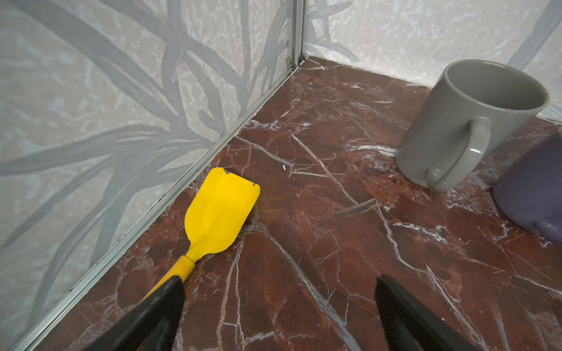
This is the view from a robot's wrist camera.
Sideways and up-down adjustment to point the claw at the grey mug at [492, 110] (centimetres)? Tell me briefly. It needs 17.7 centimeters right and 5.9 centimeters up.
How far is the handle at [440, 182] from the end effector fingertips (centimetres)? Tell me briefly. The fingertips are 19.0 centimeters from the handle at [440, 182].
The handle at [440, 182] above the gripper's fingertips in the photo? Yes.
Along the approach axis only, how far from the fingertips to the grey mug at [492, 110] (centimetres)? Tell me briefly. About 10.3 centimeters, forward only.
